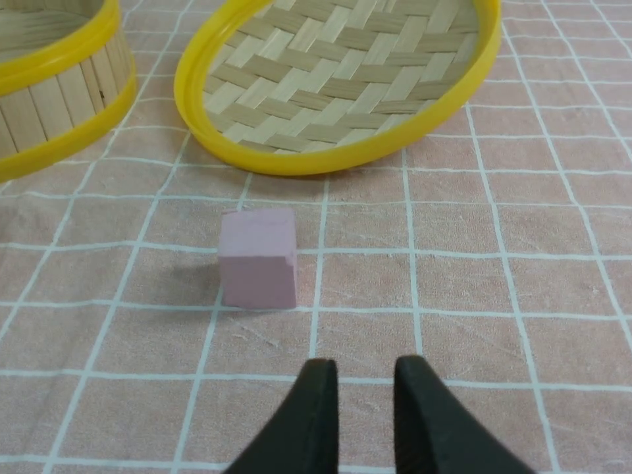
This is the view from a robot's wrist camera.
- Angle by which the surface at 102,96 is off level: 88°
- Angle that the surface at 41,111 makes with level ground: 89°
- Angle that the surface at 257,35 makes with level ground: 21°
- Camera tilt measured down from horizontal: 41°
